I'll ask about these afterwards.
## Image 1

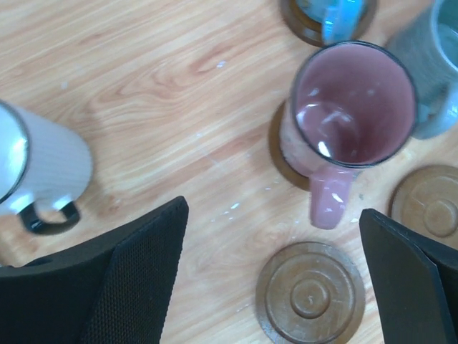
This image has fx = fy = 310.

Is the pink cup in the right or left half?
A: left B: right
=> B: right
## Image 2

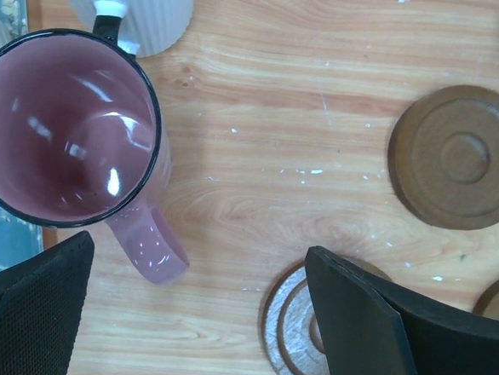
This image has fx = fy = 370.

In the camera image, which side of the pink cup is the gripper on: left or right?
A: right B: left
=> A: right
